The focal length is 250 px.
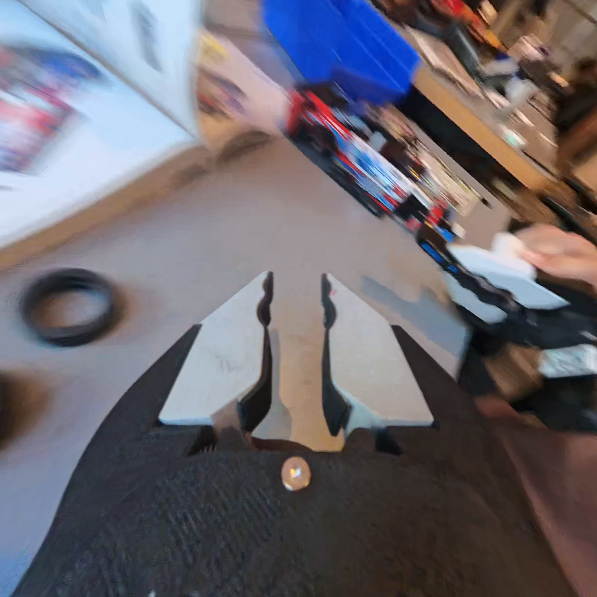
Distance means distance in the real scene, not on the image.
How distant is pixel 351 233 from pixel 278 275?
12.0 cm

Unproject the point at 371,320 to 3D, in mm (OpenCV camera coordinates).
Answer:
(28, 8, 96)

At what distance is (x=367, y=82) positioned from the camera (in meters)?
0.46

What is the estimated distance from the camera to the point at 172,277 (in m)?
0.18

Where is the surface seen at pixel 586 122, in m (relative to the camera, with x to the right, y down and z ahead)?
(2.894, -1.765, 2.514)

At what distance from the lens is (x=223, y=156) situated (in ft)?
0.86

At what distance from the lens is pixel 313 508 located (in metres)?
0.04

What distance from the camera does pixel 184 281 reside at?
179 mm

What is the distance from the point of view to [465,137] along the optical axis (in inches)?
22.74

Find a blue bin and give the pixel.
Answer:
[339, 42]

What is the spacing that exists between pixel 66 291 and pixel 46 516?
0.11 metres

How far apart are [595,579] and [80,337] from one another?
32.6 centimetres

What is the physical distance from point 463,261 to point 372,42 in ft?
2.01

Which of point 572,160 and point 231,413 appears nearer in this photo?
point 231,413

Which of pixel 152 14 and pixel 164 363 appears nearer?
pixel 164 363

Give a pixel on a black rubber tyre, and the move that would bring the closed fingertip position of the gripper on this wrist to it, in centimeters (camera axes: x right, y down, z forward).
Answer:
(67, 307), offset (-13.1, 2.0, -0.9)

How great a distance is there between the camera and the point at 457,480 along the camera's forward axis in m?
0.05

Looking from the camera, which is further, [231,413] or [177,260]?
[177,260]

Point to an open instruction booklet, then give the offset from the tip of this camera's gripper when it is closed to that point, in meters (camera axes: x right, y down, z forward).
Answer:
(48, 113), offset (-0.161, -0.105, 0.010)

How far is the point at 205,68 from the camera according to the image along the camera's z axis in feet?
1.08
